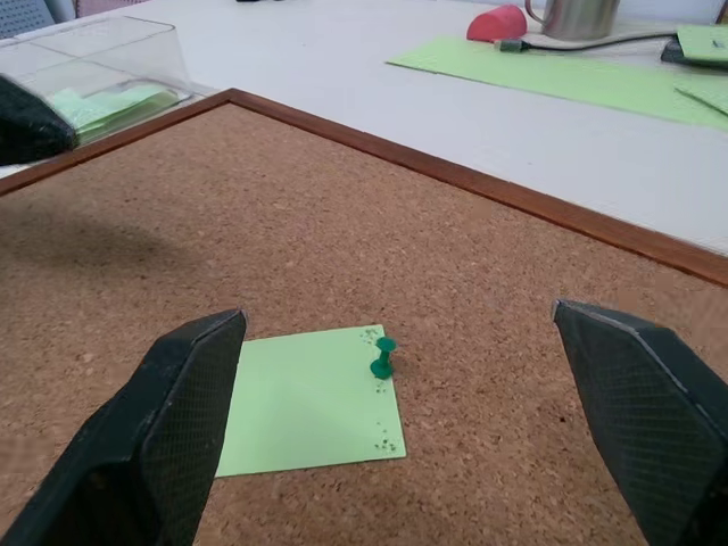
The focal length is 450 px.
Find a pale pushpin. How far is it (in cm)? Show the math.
Position in the image: (382, 370)
Opposite edges: (380, 378), (386, 337)
Apparent span = sqrt((386 - 380)**2 + (378 - 337)**2) = 41 px
Actual span ~ 1.4 cm
Depth = focal length * actual span / apparent span = 450 * 1.4 / 41 = 15.4 cm
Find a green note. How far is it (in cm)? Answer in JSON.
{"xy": [309, 406], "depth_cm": 14.4}
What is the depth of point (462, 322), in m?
0.166
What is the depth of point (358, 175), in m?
0.248
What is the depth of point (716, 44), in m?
0.373
